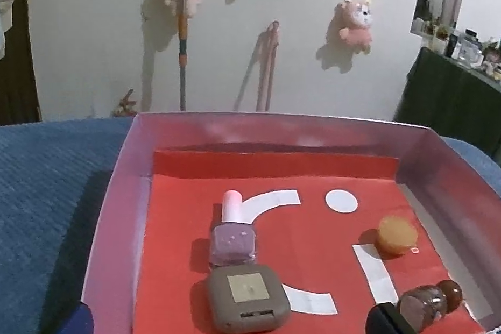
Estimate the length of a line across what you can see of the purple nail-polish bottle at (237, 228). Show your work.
True span ≈ 3.0 cm
Edge pixels: (213, 228), (253, 228)
Span in pixels = 253 - 213 = 40 px
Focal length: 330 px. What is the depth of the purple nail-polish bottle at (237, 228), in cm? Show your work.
Distance = focal length × true span / span in pixels = 330 × 3.0 / 40 = 24.8 cm
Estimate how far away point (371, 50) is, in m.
1.333
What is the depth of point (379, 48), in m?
1.324
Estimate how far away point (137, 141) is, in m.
0.265
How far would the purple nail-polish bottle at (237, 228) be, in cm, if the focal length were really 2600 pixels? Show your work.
Distance = focal length × true span / span in pixels = 2600 × 3.0 / 40 = 195.0 cm
